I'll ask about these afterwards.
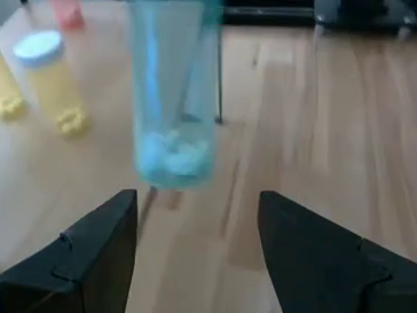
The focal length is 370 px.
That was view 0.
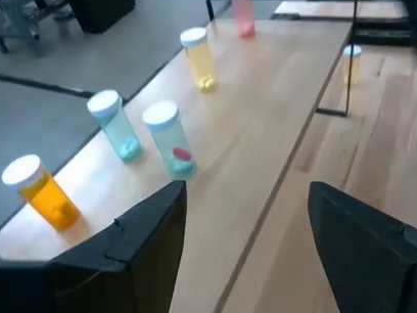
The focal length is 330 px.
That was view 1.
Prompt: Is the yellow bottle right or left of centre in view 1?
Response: left

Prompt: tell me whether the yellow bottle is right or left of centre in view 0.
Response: left

